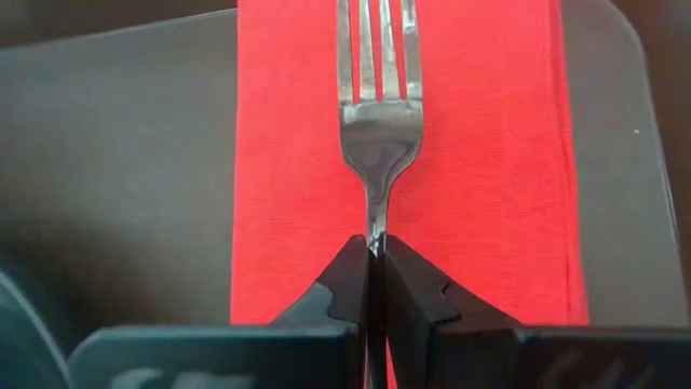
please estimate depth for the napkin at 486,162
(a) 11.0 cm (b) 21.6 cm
(a) 11.0 cm
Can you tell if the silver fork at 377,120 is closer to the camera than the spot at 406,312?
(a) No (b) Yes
(a) No
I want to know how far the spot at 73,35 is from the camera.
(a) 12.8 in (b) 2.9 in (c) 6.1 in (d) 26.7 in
(c) 6.1 in
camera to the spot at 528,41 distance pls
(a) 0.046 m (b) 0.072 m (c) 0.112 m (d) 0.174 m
(c) 0.112 m
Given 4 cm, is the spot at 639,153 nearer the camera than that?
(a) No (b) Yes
(a) No
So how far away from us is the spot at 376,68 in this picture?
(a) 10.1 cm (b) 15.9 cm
(a) 10.1 cm
